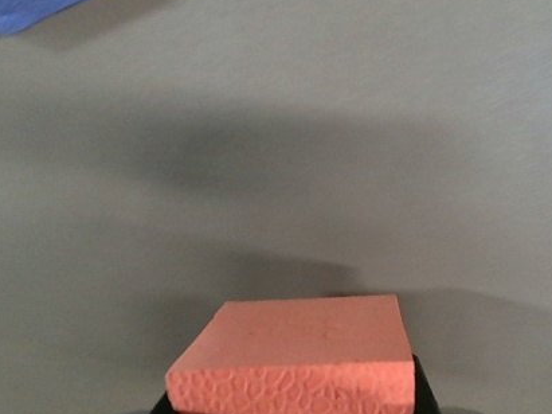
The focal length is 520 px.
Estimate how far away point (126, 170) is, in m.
0.235
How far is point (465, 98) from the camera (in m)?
0.202
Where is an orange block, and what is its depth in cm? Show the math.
Pixel: (292, 391)
Endpoints: (171, 401), (412, 401)
Apparent span = 412 − 171 = 241 px
Physical span ≈ 5.8 cm
Depth = focal length × physical span / apparent span = 520 × 5.8 / 241 = 12.5 cm
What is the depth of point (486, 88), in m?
0.199
